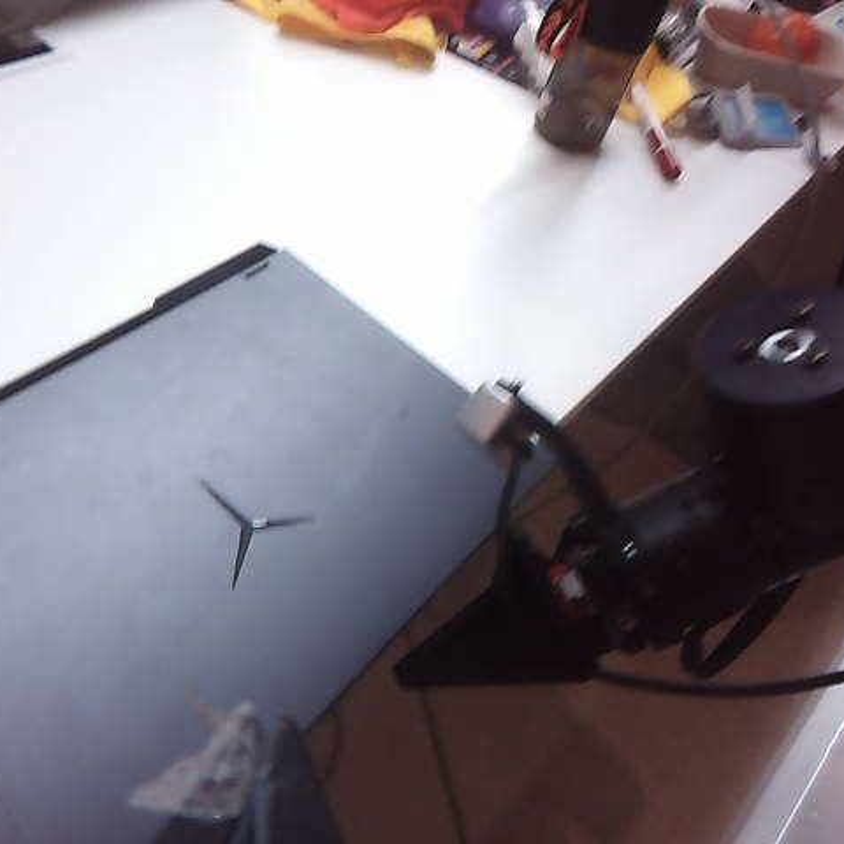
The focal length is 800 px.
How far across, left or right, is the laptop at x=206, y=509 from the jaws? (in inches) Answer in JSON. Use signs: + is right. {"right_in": -2.6}
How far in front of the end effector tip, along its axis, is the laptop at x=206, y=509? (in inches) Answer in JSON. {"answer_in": 11.5}
